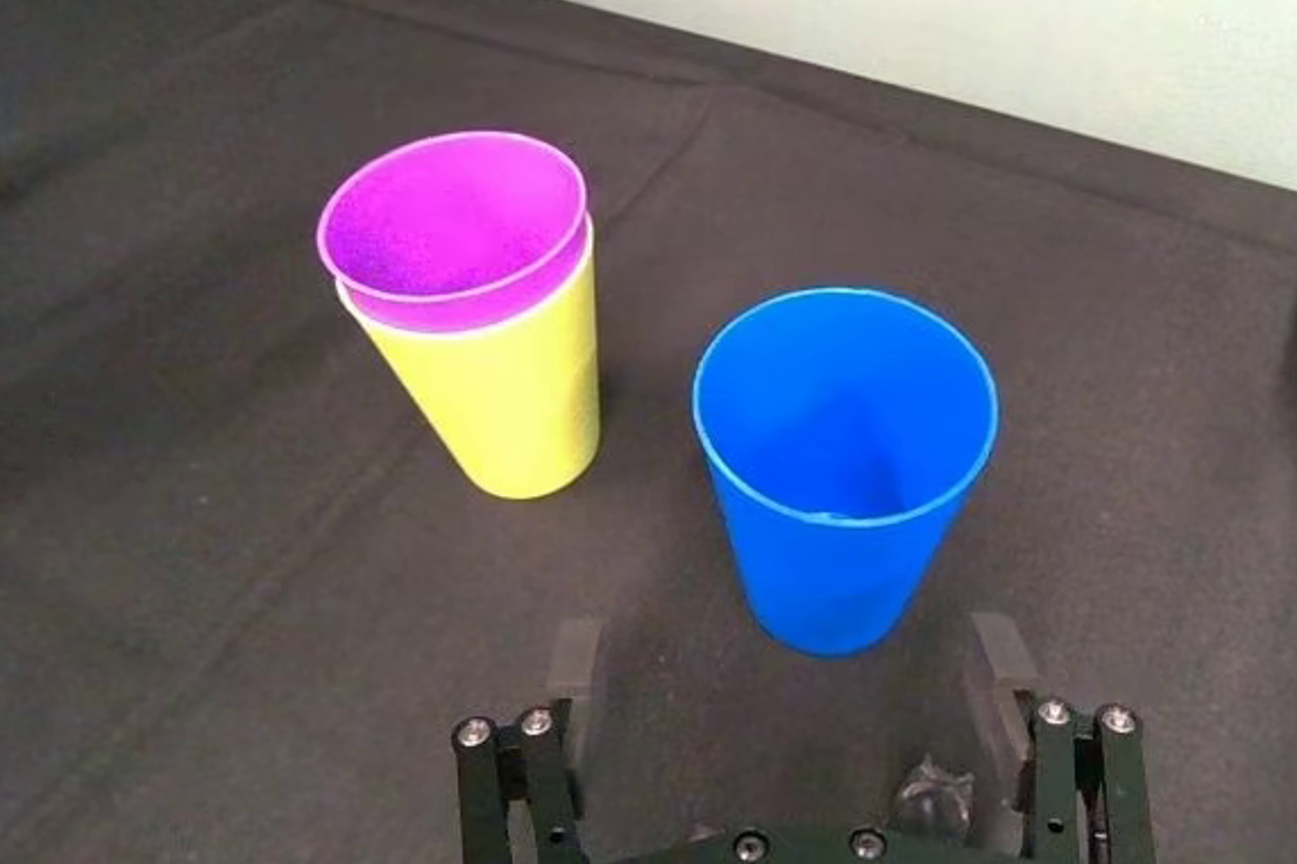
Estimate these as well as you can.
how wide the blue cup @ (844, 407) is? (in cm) 5.8 centimeters
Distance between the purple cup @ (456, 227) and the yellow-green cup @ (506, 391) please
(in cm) 5.5 centimeters
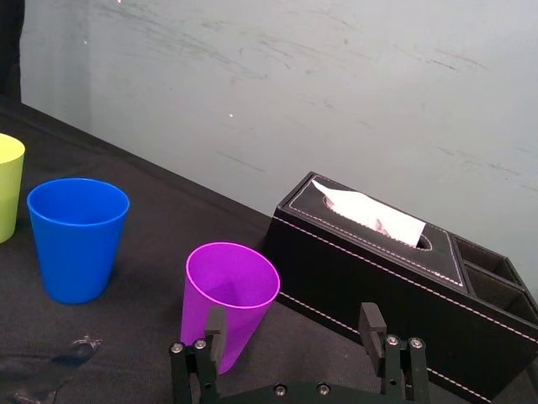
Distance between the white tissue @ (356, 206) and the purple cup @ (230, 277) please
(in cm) 14.7 centimeters
